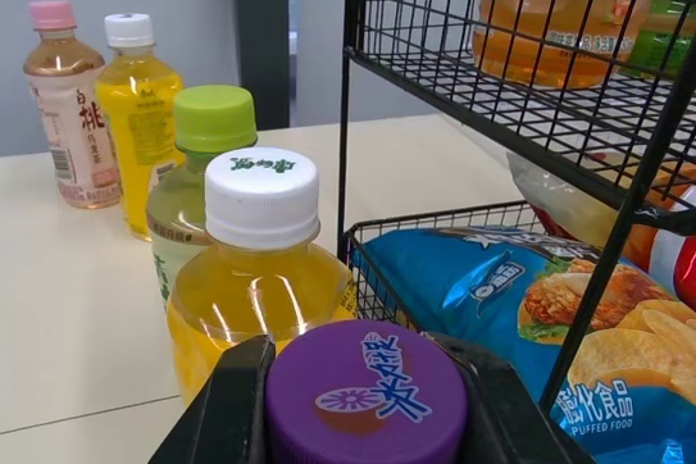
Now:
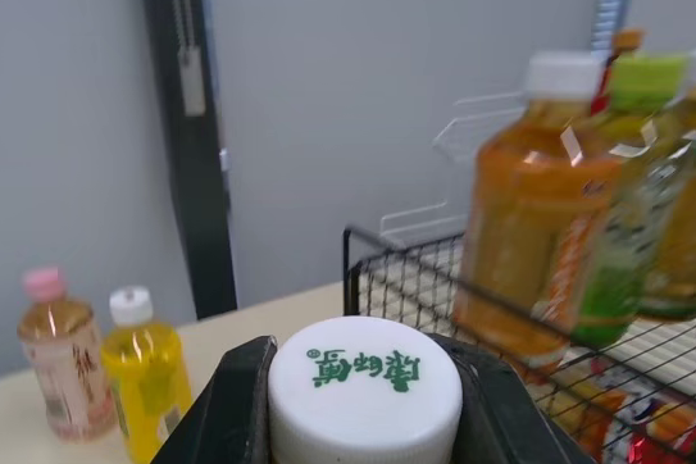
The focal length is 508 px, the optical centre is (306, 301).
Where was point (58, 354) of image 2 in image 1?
[61, 95]
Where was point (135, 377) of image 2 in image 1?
[125, 110]
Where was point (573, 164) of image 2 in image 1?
out of view
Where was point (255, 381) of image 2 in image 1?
on the gripper
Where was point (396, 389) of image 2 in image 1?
moved
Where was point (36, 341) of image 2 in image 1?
[39, 75]
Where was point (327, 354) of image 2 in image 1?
moved
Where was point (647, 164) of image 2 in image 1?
out of view
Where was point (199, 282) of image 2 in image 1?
hidden
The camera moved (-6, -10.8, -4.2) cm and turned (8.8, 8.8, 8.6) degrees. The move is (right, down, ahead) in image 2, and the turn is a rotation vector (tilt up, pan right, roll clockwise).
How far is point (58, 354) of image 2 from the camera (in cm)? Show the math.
Match in image 1: (61, 95)
Lens distortion: small
Corrected for the turn = (61, 95) rotated by (-8.8, -8.8, -8.6) degrees = (-54, 212)
Parallax in y = 212 − 354 = -142 px
Pixels from centre = 212 − 301 = -89 px
Depth = (focal length × move down − pixels from centre × move ahead) ÷ parallax = (508 × (-10.8) − (-89) × (-4.2)) ÷ (-142) = (-5486.4 − 373.8) ÷ (-142) = -5860.2 ÷ (-142) = 41.3 cm
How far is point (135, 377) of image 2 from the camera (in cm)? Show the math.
Match in image 1: (125, 110)
Lens distortion: small
Corrected for the turn = (125, 110) rotated by (-8.8, -8.8, -8.6) degrees = (19, 220)
Parallax in y = 220 − 377 = -157 px
Pixels from centre = 220 − 301 = -81 px
Depth = (focal length × move down − pixels from centre × move ahead) ÷ parallax = (508 × (-10.8) − (-81) × (-4.2)) ÷ (-157) = (-5486.4 − 340.2) ÷ (-157) = -5826.6 ÷ (-157) = 37.1 cm
